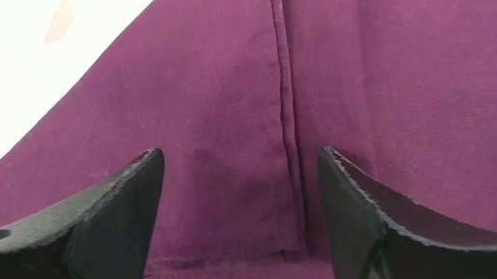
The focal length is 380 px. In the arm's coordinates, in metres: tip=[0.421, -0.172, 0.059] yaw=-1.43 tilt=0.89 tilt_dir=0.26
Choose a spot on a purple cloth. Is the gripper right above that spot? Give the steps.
Purple cloth: at (375, 15)
Going straight down, the gripper lands at: (247, 150)
Offset right in the picture: about 0.057 m
Offset up in the picture: about 0.063 m
Picture right, in the arm's axes = (cos(yaw), sin(yaw)) = (cos(-1.43), sin(-1.43)) = (0.140, -0.990)
Picture up, in the arm's axes = (-sin(yaw), cos(yaw)) = (0.990, 0.140)
Move = offset right * picture right + offset up * picture up = 0.057 * (0.140, -0.990) + 0.063 * (0.990, 0.140) = (0.070, -0.048) m
Goal = tip + move = (0.421, -0.172) + (0.070, -0.048) = (0.491, -0.220) m
Distance to move = sqrt(0.070^2 + (-0.048)^2) = 0.085 m
Lined up (within 0.02 m)? 0.085 >= 0.02, so no
